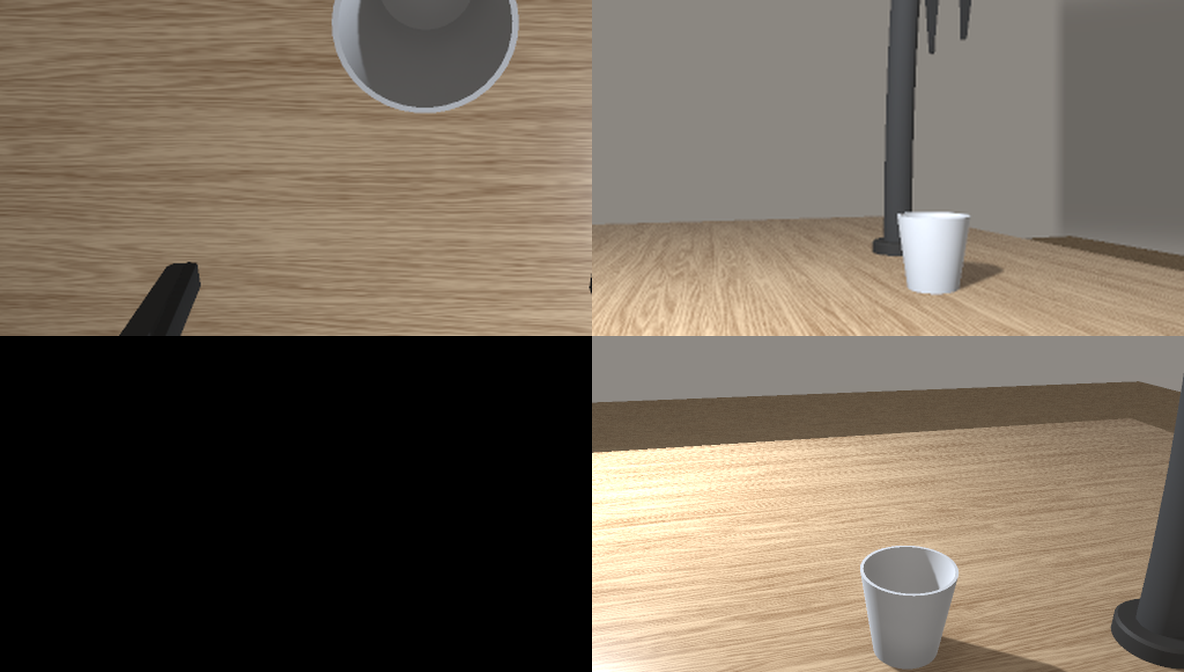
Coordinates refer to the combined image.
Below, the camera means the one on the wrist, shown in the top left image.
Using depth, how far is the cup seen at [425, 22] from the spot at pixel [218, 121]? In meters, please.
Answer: It's about 0.152 m.
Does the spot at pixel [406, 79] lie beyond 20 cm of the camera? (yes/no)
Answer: yes
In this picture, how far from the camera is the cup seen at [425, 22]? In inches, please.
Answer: I'd estimate 15.7 in.
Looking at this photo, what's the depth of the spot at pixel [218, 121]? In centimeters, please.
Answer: It's about 46.3 cm away.
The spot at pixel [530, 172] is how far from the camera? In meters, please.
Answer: Its depth is about 0.440 m.
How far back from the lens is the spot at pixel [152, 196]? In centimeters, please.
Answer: It's 50.3 cm away.
